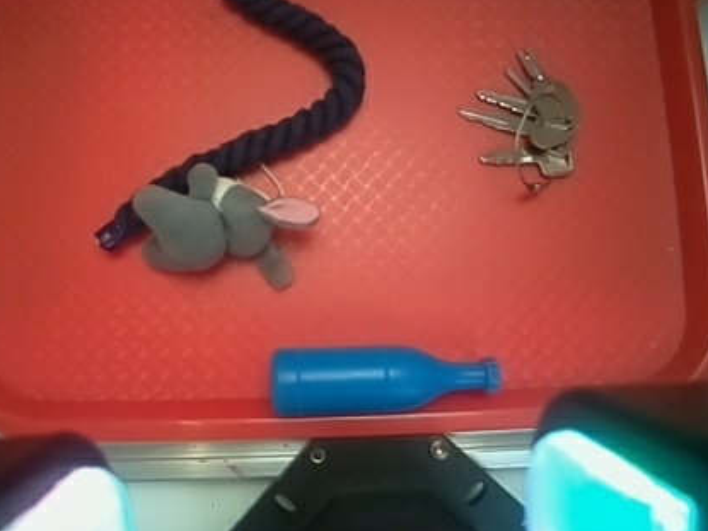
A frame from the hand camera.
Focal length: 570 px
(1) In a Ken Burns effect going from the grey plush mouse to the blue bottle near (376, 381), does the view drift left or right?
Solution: right
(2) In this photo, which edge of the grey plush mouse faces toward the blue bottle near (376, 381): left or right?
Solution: right
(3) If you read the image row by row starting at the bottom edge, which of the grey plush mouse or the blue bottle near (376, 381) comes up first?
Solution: the blue bottle
